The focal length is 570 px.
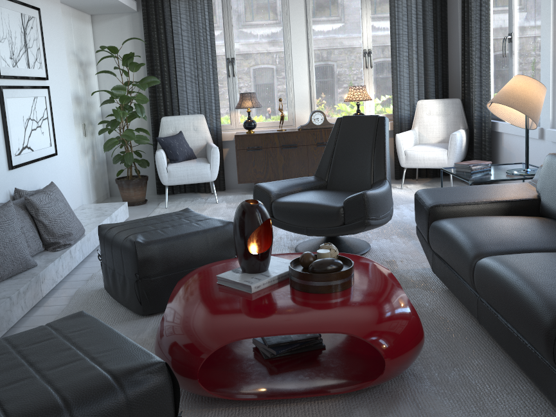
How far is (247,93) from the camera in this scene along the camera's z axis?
5.45 metres

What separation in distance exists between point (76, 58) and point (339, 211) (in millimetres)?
3295

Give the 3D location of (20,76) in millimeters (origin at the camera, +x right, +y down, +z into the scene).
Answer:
(-1704, -872, 3712)

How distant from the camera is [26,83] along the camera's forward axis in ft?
12.6

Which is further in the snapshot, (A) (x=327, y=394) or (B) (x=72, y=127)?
(B) (x=72, y=127)

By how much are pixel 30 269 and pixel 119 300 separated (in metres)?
0.58

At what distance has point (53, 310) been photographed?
2.90 meters

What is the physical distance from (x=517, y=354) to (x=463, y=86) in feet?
13.6

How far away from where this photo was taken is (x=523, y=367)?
1.93 meters

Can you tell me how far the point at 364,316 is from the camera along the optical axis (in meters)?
1.90

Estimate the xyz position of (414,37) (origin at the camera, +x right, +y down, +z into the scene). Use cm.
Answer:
(139, -174, 570)

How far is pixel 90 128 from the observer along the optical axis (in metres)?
5.51

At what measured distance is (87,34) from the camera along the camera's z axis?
5568 millimetres

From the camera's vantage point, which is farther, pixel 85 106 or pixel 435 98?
pixel 435 98

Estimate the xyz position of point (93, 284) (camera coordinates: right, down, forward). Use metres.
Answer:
(-1.04, 0.42, 3.22)

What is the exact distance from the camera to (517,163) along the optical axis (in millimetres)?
3972

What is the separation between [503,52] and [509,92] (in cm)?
173

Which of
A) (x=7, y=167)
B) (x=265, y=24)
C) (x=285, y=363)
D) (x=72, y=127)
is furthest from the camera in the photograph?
(x=265, y=24)

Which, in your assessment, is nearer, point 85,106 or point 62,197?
point 62,197

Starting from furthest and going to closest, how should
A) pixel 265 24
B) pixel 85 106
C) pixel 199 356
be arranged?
pixel 265 24 > pixel 85 106 > pixel 199 356

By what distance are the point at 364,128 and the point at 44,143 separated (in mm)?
2278

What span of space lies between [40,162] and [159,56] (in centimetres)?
210

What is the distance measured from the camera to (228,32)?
18.8 feet
